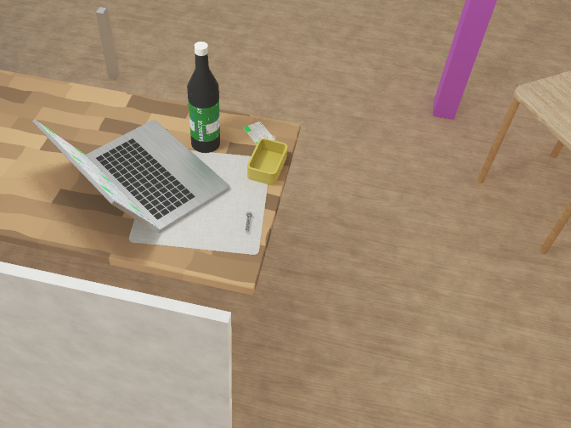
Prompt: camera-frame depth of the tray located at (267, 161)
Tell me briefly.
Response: About 5.2 feet from the camera.

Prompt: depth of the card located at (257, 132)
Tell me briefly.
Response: About 5.4 feet from the camera.

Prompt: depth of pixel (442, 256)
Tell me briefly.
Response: About 7.4 feet from the camera.

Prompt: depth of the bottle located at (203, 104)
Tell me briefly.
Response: About 4.8 feet from the camera.

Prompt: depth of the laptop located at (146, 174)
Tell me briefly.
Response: About 5.0 feet from the camera.

